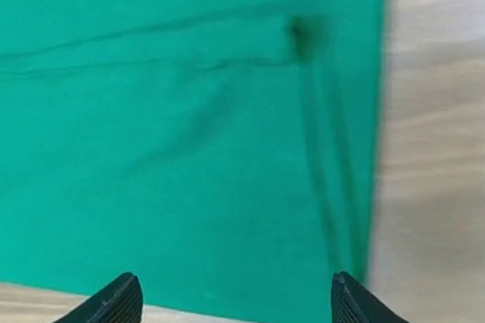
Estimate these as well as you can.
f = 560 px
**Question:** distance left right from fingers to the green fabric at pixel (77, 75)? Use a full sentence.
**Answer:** Laterally, the green fabric lies away from the gripper tips by 7.5 centimeters to the left.

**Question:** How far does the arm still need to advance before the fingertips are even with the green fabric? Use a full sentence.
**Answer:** The forward offset of the green fabric from the gripper's fingertips along the gripper's axis is 13.4 centimeters.

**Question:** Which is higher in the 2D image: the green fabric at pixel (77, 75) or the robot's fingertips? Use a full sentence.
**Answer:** The green fabric at pixel (77, 75) is higher in the 2D image.

